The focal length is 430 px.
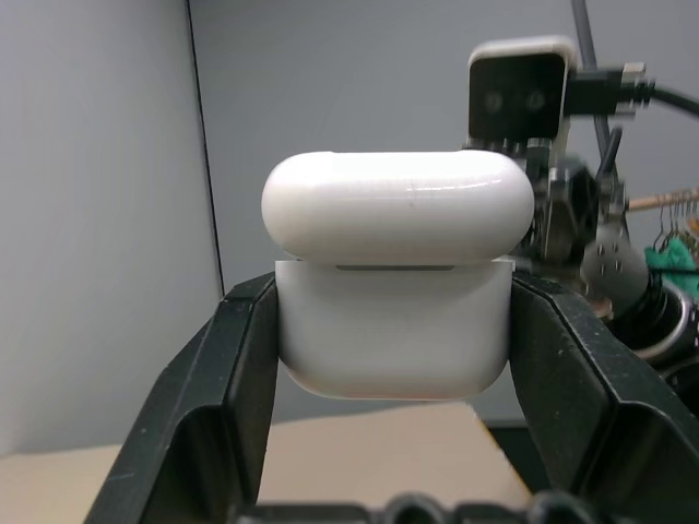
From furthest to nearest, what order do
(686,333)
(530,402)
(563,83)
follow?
1. (686,333)
2. (563,83)
3. (530,402)

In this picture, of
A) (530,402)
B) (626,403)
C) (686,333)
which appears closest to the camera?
(626,403)

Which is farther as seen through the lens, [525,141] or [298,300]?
[525,141]

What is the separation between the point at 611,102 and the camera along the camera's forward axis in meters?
0.18

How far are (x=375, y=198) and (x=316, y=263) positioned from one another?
0.067ft

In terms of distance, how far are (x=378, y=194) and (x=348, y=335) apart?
31 millimetres

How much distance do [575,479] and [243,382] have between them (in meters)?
0.05

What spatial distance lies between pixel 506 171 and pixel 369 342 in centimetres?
4.3

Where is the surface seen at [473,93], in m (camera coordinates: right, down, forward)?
(0.056, -0.078, 0.191)

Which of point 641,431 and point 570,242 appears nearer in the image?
point 641,431

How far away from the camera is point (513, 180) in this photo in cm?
7.9

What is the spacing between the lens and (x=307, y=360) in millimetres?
92

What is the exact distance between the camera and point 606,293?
261mm

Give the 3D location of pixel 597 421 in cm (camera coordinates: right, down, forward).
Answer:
(3.6, 2.3, 6.0)

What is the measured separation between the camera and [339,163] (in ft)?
0.26

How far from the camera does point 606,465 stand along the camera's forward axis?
0.06 metres

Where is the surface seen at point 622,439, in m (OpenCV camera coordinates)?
(0.039, 0.025, 0.060)

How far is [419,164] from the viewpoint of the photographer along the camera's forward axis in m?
0.08

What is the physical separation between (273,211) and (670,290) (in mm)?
288

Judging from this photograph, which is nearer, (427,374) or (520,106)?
(427,374)

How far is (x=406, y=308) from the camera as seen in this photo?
88 millimetres

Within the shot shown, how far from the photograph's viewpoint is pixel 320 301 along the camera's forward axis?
90 mm

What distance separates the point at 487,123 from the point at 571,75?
0.04 metres
